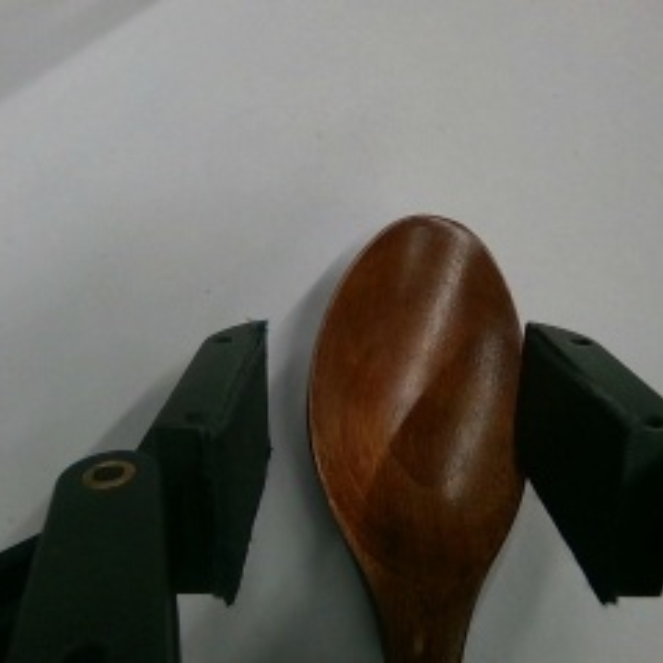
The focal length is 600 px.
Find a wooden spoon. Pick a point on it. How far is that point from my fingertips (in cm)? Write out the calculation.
Where the fingertips would meet: at (393, 371), depth ~ 11.4 cm
Wooden spoon: at (418, 352), depth ~ 9.6 cm
Forward = object depth - fingertip depth = 9.6 - 11.4 = -1.8 cm
Right of the fingertips ~ 0.3 cm
Down from the fingertips ~ -0.4 cm
Straight-line distance = sqrt(forward**2 + right**2 + down**2) = sqrt((-1.8)**2 + 0.3**2 + (-0.4)**2) = 1.9 cm
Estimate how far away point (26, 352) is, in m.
0.110
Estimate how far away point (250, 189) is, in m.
0.136
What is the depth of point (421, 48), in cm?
16.9
